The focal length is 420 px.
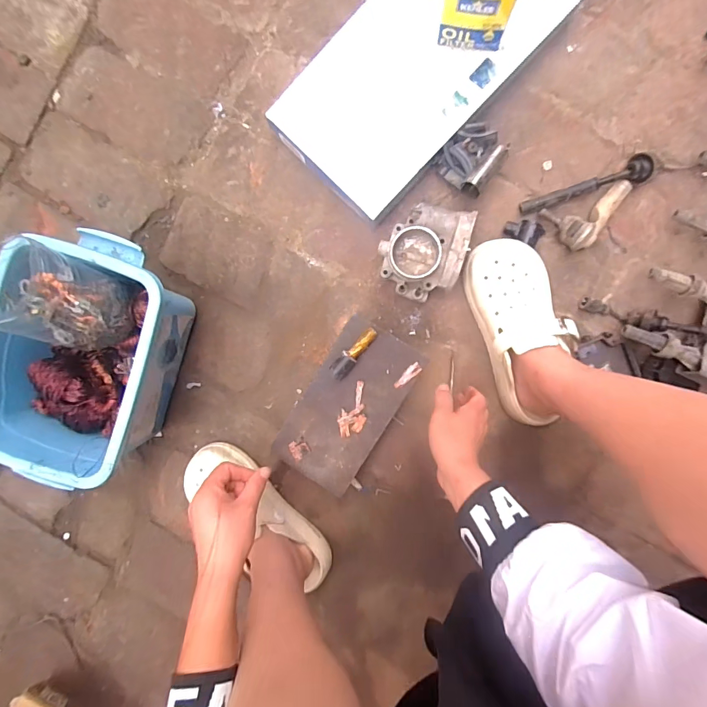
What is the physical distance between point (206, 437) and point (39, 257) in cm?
32.7

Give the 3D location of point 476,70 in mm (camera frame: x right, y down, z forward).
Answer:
(158, -361, 531)

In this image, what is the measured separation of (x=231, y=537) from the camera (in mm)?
413

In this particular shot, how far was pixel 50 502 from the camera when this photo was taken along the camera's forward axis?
64.1 cm

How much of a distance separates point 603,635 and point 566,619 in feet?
0.096

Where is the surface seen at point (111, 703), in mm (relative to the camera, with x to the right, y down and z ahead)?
(-373, 538, 641)

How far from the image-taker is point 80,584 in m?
0.673

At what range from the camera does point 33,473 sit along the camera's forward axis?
47.8 cm

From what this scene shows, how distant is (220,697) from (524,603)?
0.267 m

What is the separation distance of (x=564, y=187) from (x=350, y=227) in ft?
0.991

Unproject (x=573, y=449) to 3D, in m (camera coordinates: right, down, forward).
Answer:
(0.316, 0.139, 0.599)

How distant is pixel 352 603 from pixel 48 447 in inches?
18.84

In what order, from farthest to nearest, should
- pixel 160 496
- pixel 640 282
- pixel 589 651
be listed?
pixel 160 496
pixel 640 282
pixel 589 651

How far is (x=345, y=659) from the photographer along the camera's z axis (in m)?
0.642

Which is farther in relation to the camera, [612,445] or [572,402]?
[572,402]

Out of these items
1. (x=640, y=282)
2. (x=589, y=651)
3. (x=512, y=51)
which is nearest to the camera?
(x=589, y=651)

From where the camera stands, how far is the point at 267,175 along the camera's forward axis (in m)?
0.599

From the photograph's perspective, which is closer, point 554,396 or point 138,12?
point 554,396

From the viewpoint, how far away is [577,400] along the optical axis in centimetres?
43.0

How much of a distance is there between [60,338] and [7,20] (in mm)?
488

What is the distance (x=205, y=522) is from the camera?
42.3cm

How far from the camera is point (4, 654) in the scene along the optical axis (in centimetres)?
66.7

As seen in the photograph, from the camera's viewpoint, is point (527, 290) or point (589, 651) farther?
point (527, 290)
